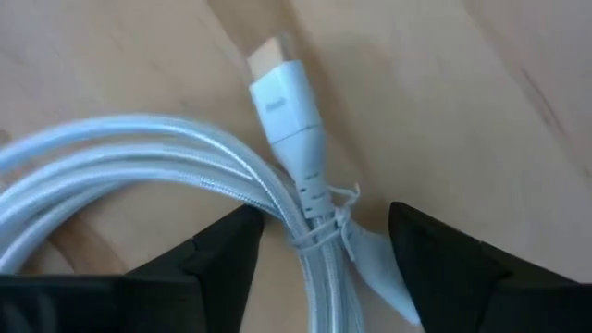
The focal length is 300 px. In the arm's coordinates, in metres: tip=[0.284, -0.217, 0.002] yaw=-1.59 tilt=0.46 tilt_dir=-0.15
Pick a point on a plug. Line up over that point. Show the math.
Plug: pixel (282, 96)
Spot straight below the gripper: (325, 221)
Error right in the picture: about -0.016 m
Error up in the picture: about 0.037 m
Picture right, in the arm's axes = (cos(yaw), sin(yaw)) = (cos(-1.59), sin(-1.59)) = (-0.019, -1.000)
Picture up, in the arm's axes = (-sin(yaw), cos(yaw)) = (1.000, -0.019)
Move = error right * picture right + error up * picture up = -0.016 * (-0.019, -1.000) + 0.037 * (1.000, -0.019) = (0.037, 0.015) m
Goal = tip + move = (0.284, -0.217) + (0.037, 0.015) = (0.321, -0.202) m
Length of the move = sqrt(0.037^2 + 0.015^2) = 0.040 m
Already lined up (within 0.02 m)? 0.040 >= 0.02, so no
